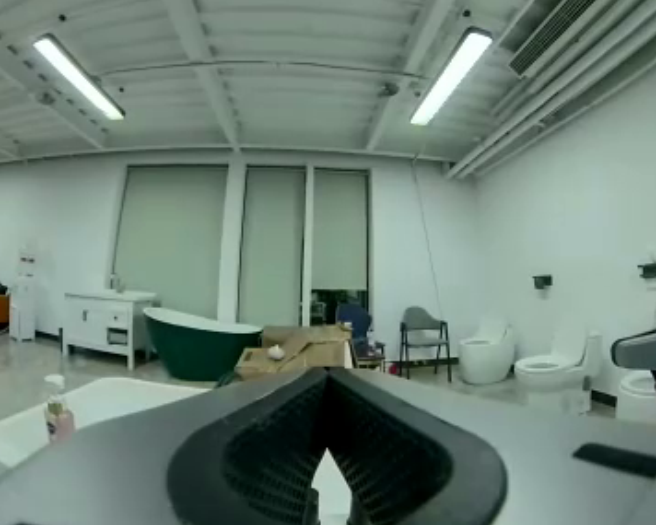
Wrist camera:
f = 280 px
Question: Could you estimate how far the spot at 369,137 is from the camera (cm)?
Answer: 308.6 centimetres.

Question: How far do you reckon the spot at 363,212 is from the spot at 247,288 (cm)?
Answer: 177.9 centimetres.

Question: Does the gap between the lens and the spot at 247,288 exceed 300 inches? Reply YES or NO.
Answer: NO.

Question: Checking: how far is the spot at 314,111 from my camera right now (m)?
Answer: 2.792 metres.

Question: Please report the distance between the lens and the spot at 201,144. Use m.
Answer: 3.115 metres.

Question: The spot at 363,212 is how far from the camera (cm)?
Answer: 361.0 centimetres.

